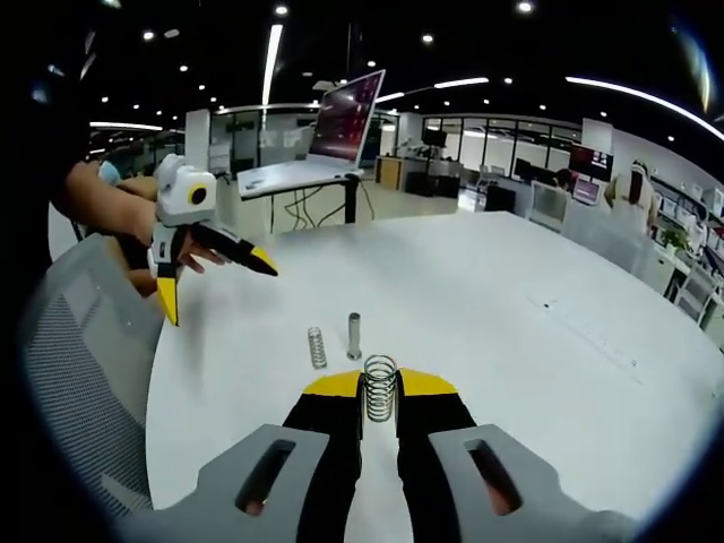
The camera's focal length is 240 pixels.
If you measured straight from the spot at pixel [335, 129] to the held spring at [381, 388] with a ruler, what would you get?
0.615 m

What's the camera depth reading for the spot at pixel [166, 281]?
0.167 m

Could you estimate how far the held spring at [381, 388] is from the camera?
0.111 m

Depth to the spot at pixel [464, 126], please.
5.040 m

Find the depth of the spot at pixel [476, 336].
0.283 m

